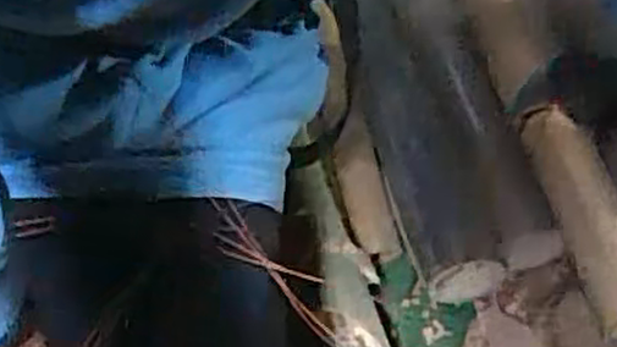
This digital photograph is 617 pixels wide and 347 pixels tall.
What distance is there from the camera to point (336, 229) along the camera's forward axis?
2.380 ft

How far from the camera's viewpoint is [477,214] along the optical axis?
741mm

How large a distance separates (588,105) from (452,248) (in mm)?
169

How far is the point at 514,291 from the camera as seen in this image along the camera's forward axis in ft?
2.56

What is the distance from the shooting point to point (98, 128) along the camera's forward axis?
501 millimetres

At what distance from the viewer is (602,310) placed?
0.69m

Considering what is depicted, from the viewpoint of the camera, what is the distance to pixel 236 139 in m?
0.55

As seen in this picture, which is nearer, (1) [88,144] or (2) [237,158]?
(1) [88,144]

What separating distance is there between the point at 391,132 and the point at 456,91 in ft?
0.23

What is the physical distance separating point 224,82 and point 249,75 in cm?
1.9

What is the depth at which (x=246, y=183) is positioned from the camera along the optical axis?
1.797 feet

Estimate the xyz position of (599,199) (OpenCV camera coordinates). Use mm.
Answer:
(223, 20, 696)

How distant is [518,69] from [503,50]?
0.088ft

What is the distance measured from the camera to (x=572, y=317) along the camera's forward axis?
72.7cm

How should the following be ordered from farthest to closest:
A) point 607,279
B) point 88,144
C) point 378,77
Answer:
1. point 378,77
2. point 607,279
3. point 88,144

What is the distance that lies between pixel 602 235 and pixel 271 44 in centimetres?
30.4

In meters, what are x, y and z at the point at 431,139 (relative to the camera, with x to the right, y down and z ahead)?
(0.108, -0.030, 0.789)

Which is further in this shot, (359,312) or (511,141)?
(511,141)

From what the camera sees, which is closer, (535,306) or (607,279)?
(607,279)

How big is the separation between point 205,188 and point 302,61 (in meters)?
0.12

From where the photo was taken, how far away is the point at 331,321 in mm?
710

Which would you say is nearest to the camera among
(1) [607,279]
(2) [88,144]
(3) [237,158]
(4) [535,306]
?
(2) [88,144]

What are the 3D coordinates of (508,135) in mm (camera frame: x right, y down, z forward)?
(171, -33, 768)
